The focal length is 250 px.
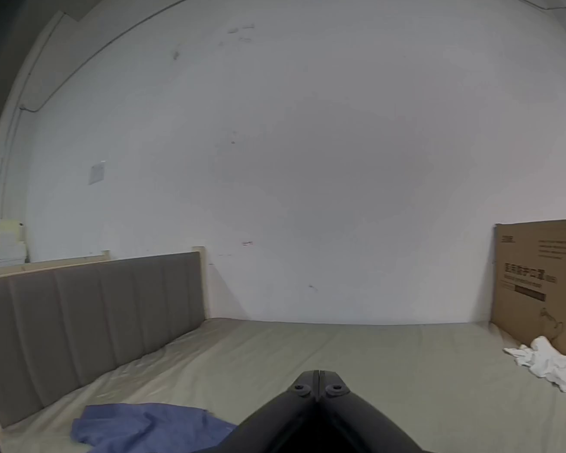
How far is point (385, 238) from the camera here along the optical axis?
1.057 metres

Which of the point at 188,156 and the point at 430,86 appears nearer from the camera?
the point at 430,86

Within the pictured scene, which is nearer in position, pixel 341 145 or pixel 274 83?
pixel 341 145

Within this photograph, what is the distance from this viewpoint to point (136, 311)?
2.536 feet

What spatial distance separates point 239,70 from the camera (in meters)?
1.326

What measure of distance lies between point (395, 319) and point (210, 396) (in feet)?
2.916

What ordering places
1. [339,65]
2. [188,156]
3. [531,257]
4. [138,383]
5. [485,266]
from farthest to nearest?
[188,156] → [339,65] → [485,266] → [531,257] → [138,383]

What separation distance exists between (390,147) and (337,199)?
36.8cm

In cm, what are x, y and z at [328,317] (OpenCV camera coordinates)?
(21.3, 43.6, 110.6)

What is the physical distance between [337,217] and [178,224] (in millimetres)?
893

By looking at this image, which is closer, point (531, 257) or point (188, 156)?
point (531, 257)

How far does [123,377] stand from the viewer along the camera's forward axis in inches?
22.29

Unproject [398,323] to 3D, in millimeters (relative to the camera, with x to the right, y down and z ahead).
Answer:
(549, 458, 1018)

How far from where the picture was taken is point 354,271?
1.088 meters

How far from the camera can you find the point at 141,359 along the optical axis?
0.710 meters

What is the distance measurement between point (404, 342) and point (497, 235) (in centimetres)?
72.3

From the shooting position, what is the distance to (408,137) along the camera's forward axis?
1.048m

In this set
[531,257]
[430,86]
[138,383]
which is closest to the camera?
[138,383]

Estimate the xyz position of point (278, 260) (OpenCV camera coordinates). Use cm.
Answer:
(-2.5, 16.7, 119.2)

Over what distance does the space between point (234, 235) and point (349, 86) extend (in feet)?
3.234

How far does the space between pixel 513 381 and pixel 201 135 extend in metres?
1.774

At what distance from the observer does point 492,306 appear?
0.857 m

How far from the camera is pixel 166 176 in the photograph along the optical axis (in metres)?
1.413
